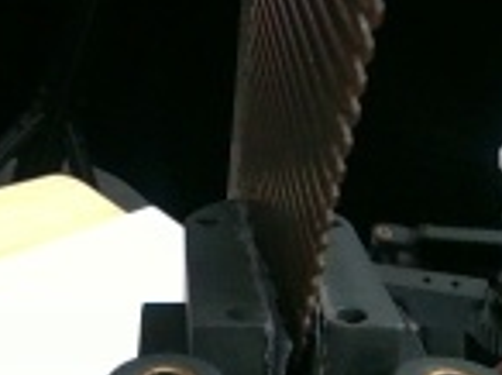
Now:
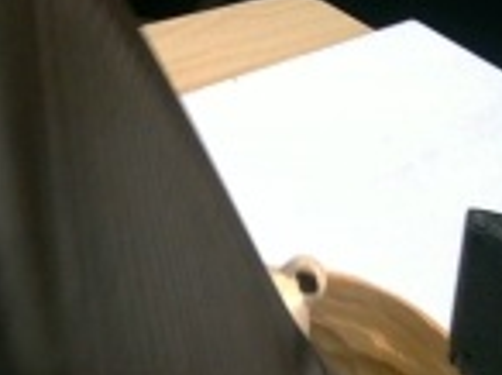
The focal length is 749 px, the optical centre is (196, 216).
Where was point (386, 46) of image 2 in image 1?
[128, 230]
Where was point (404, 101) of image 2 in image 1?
[131, 280]
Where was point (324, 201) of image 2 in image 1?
[53, 369]
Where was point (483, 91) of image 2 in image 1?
hidden
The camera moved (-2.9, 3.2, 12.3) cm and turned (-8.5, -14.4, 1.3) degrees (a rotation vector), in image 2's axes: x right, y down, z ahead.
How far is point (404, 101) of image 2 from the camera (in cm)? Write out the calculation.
Same point in image 1: (131, 280)
Lens distortion: small
With the camera's turn undone = (131, 280) rotated by (8.5, 14.4, -1.3) degrees = (321, 167)
Parallax in x = 321 - 404 = -83 px
Pixels from centre = 321 - 196 = 125 px
Depth = (focal length * move right - pixels from centre * move ahead) / parallax = (749 * (-2.9) - 125 * 12.3) / (-83) = (-2172.1 - 1537.5) / (-83) = -3709.6 / (-83) = 44.7 cm
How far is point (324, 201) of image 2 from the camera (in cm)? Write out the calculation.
Same point in image 1: (53, 369)
Lens distortion: small
With the camera's turn undone = (53, 369) rotated by (8.5, 14.4, -1.3) degrees = (246, 255)
Parallax in x = 246 - 324 = -78 px
Pixels from centre = 246 - 196 = 50 px
Depth = (focal length * move right - pixels from centre * move ahead) / parallax = (749 * (-2.9) - 50 * 12.3) / (-78) = (-2172.1 - 615) / (-78) = -2787.1 / (-78) = 35.7 cm
